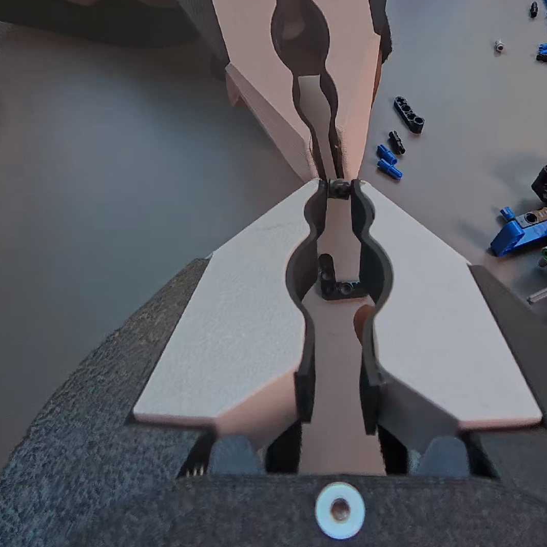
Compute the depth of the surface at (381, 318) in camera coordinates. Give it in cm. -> 8.0 centimetres.
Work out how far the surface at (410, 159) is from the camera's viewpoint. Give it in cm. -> 23.2 centimetres.
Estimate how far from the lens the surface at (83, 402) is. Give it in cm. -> 7.5 centimetres.
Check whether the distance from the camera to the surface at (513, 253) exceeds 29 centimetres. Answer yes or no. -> No.
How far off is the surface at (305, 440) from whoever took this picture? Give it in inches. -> 6.9 inches.
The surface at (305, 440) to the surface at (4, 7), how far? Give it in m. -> 0.344 metres.
